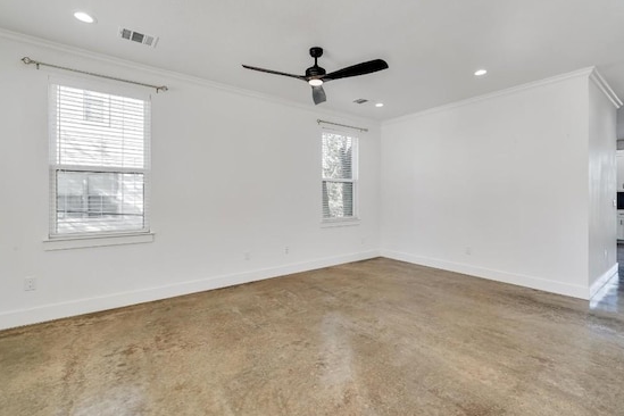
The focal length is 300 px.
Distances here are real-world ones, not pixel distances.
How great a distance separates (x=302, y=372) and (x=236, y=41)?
2.97m

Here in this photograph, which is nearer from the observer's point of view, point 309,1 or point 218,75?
point 309,1

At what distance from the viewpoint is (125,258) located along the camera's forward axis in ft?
11.5

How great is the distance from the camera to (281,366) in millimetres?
2271

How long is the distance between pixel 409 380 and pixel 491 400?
48cm

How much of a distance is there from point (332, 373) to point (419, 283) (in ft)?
8.43

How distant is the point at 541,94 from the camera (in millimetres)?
3909

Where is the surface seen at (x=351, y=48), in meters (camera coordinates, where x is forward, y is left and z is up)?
(2.98, -0.40, 1.62)

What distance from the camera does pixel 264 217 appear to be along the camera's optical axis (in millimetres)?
4607

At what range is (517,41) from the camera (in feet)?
9.40

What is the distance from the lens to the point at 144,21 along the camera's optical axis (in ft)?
8.57

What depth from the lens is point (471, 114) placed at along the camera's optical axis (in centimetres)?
470

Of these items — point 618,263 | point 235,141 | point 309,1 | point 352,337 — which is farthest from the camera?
point 618,263

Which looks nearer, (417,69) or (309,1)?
(309,1)

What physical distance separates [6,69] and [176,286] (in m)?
2.78

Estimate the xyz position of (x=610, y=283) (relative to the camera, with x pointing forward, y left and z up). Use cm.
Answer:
(427, -423, -106)

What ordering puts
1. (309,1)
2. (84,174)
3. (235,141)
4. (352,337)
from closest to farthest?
(309,1)
(352,337)
(84,174)
(235,141)

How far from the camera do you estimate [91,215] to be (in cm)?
331

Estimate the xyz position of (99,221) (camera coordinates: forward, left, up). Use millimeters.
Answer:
(3356, 2328, -135)

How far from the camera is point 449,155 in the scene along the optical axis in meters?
5.02

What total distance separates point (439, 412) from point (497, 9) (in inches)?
116

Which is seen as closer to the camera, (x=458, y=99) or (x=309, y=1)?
(x=309, y=1)

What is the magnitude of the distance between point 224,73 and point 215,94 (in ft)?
1.41
